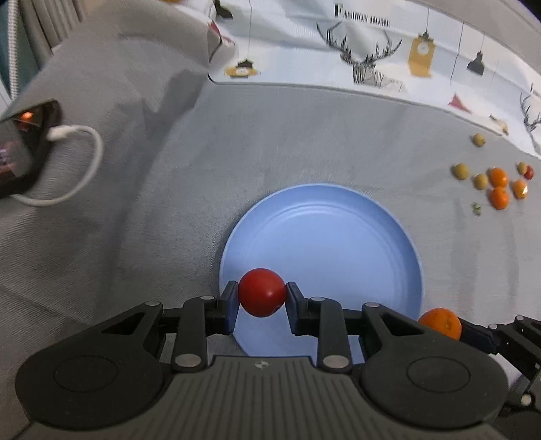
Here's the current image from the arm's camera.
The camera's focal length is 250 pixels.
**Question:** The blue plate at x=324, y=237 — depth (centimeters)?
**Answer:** About 24.8 cm.

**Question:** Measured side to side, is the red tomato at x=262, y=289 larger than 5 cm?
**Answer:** No.

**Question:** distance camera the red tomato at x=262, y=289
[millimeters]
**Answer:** About 135 mm.

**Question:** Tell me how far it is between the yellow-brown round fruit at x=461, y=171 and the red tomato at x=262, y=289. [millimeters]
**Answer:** About 370 mm.

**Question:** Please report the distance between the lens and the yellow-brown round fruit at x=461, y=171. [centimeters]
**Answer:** About 29.6 cm.

